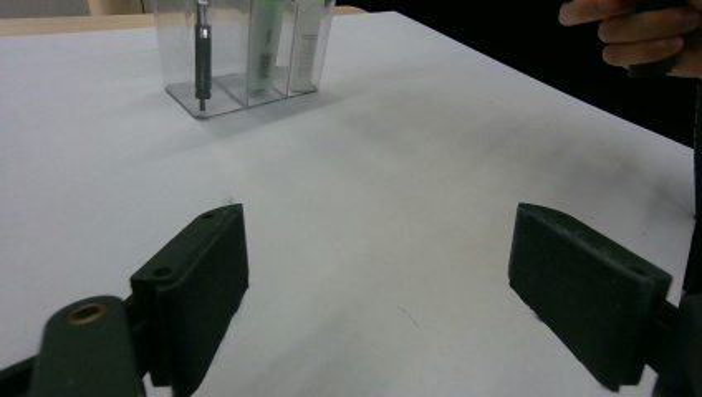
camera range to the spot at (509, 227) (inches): 10
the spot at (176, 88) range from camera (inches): 11
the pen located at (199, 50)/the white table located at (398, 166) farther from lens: white table
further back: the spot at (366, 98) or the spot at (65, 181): spot at (366, 98)
